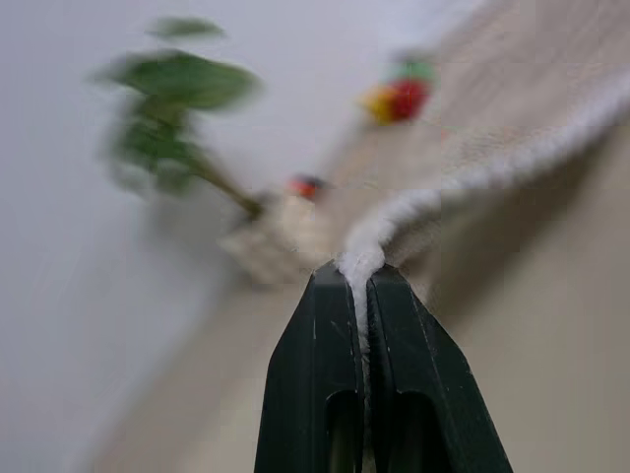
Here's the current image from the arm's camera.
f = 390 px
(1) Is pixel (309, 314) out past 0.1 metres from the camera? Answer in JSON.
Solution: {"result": false}
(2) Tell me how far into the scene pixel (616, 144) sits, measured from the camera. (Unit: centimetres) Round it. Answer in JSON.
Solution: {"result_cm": 25}
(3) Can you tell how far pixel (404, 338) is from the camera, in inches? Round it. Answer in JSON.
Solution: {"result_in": 3}
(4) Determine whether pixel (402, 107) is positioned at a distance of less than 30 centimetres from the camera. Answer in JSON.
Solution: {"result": false}
